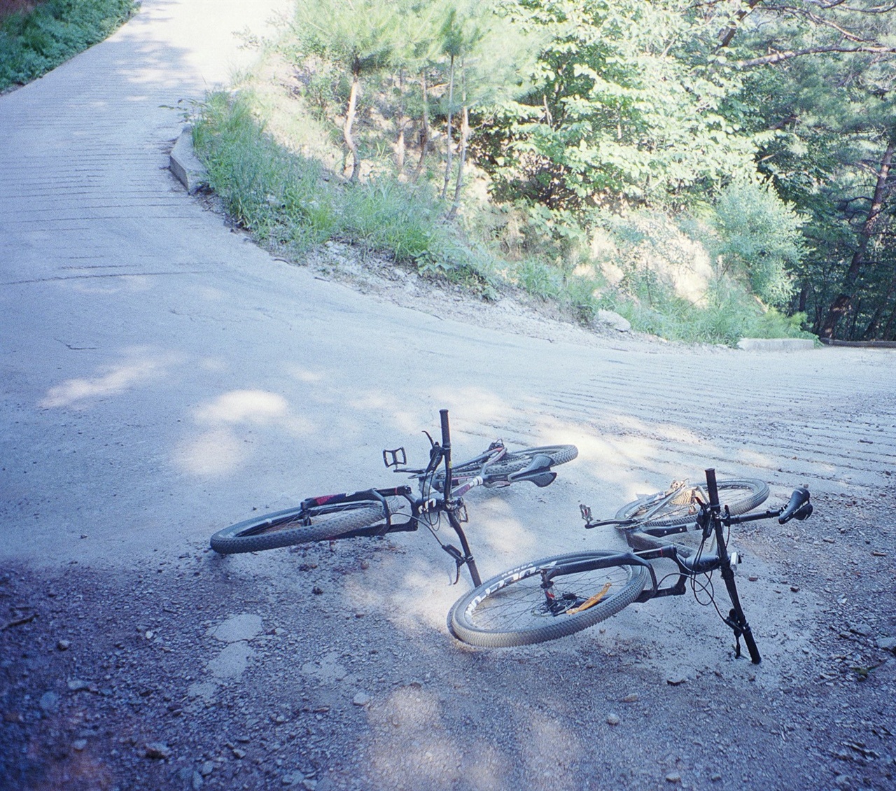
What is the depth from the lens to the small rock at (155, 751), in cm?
233.2
